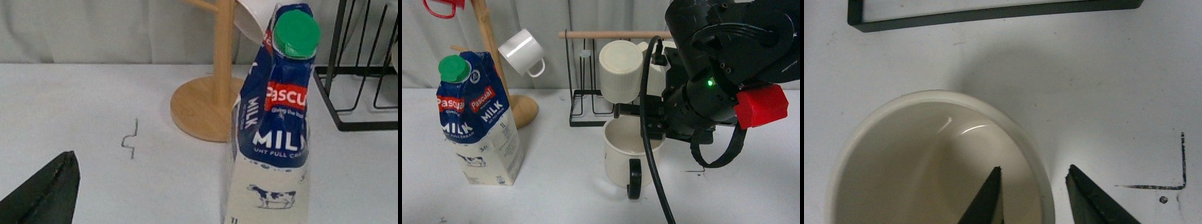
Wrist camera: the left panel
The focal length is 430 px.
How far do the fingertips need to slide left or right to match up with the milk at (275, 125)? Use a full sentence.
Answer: The left/right gap between the gripper fingers and the milk at (275, 125) measures 42 mm to the right.
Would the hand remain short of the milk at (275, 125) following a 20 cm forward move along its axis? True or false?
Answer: false
